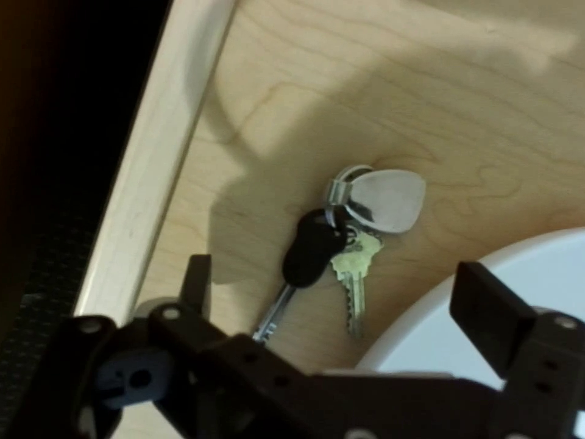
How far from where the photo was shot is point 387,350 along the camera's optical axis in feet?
0.615

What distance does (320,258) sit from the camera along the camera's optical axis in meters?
0.172

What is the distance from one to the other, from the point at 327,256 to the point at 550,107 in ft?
0.374

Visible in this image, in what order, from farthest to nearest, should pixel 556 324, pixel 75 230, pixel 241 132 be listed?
1. pixel 75 230
2. pixel 241 132
3. pixel 556 324

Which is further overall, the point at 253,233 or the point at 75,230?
the point at 75,230

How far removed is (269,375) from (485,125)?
0.149 metres

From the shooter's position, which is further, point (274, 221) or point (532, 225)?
point (532, 225)

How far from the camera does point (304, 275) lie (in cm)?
17.4

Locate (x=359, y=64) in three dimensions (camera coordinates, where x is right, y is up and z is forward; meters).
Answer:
(0.024, 0.057, 0.168)

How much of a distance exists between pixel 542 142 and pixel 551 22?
1.87 inches

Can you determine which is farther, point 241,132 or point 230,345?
point 241,132

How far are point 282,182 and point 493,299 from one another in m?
0.080

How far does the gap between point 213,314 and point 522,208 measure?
0.141 metres

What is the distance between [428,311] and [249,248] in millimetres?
80

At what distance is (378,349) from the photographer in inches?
7.47

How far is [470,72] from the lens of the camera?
182 millimetres

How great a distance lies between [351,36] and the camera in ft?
0.539

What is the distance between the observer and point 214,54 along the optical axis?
14.9cm

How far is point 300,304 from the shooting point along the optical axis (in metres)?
0.183

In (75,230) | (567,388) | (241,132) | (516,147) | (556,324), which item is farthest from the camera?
(75,230)

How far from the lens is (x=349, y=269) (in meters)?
0.182

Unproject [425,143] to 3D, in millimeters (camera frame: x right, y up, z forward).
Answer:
(53, 30, 183)

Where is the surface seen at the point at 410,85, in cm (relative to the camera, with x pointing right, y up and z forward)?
(4.5, 5.1, 17.6)
